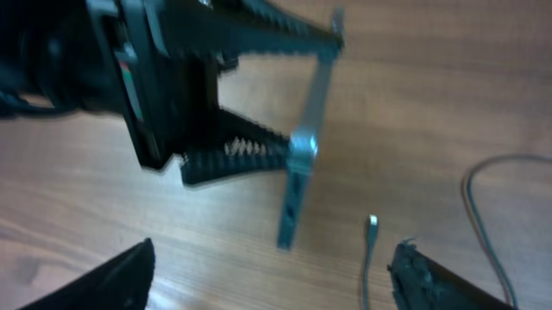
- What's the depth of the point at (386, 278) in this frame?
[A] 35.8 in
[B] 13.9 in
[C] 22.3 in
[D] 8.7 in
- B
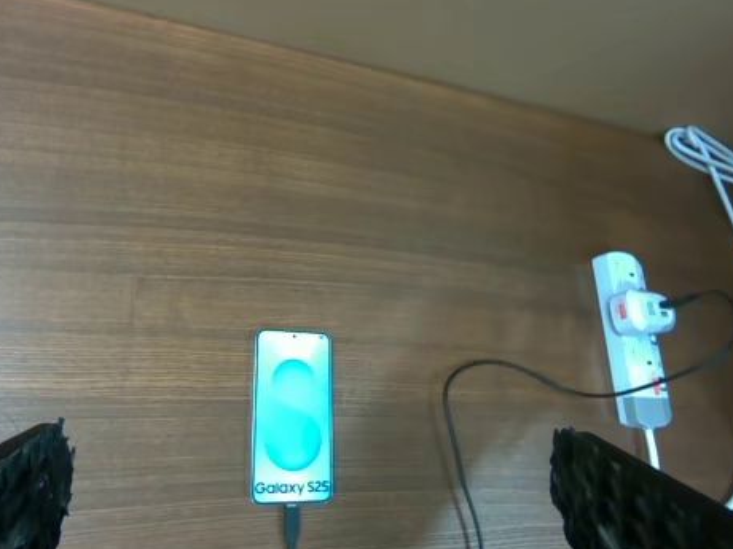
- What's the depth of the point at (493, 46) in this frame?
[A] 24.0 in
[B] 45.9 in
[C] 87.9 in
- A
